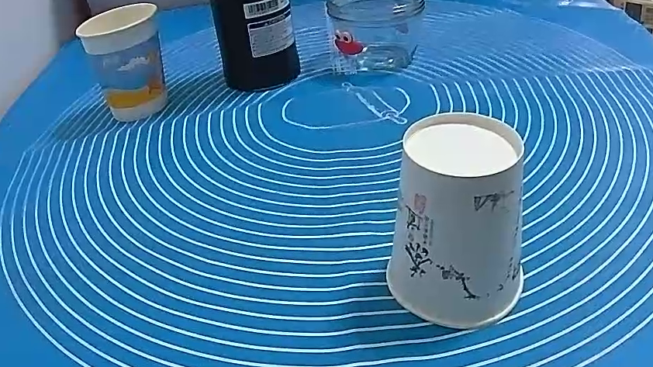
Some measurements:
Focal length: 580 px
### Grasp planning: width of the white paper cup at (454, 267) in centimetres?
5.4 cm

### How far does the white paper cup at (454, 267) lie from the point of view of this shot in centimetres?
24.4 cm

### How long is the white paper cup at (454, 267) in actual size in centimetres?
9.7 cm

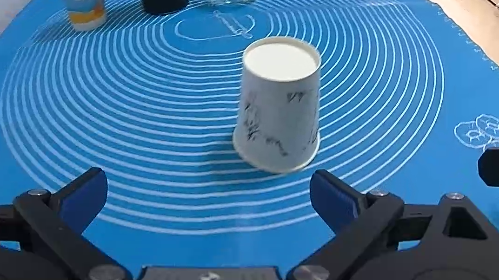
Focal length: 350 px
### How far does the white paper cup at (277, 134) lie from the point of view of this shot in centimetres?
22.8 cm

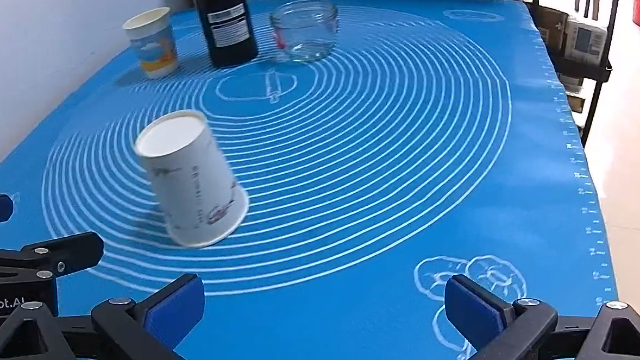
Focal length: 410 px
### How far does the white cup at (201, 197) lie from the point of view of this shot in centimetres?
26.1 cm

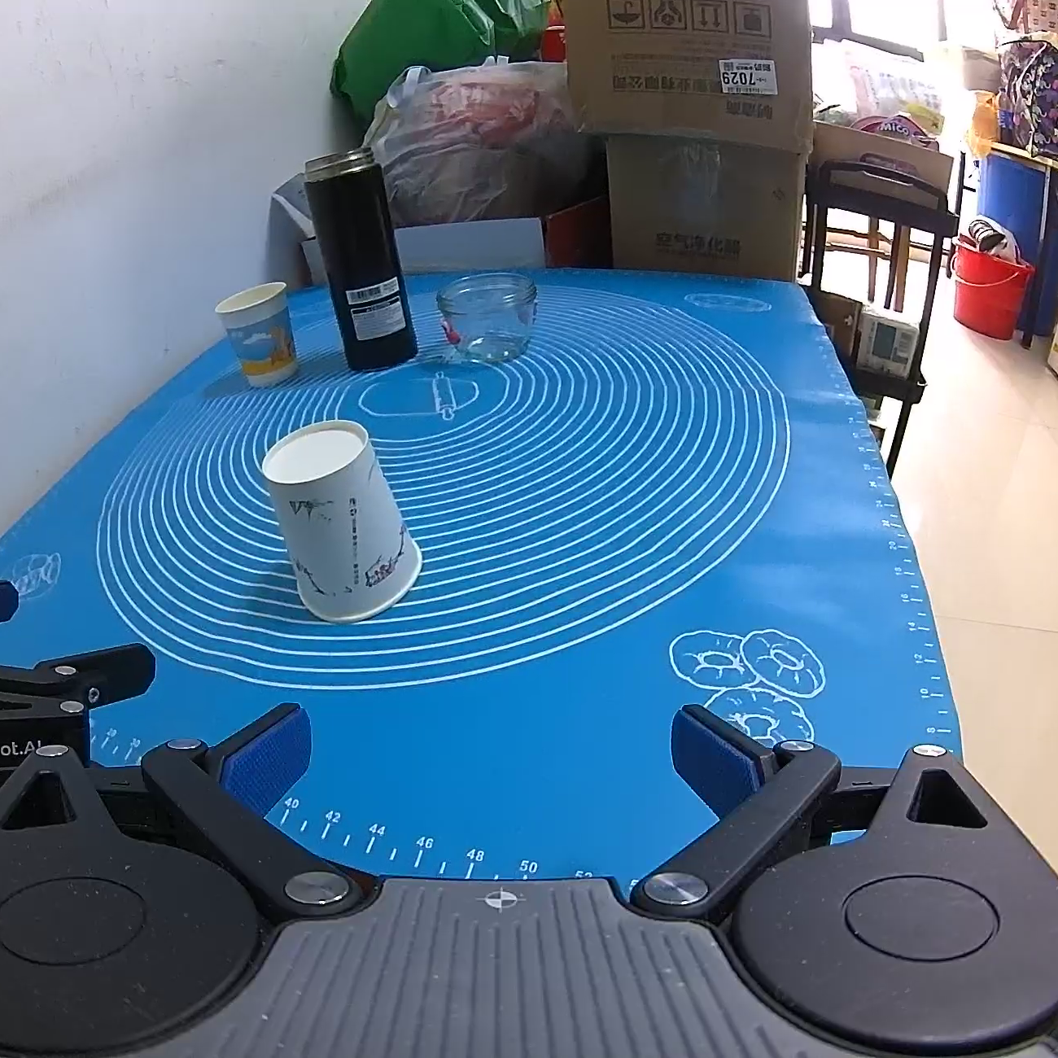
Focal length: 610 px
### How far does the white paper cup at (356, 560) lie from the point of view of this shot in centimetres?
27.4 cm

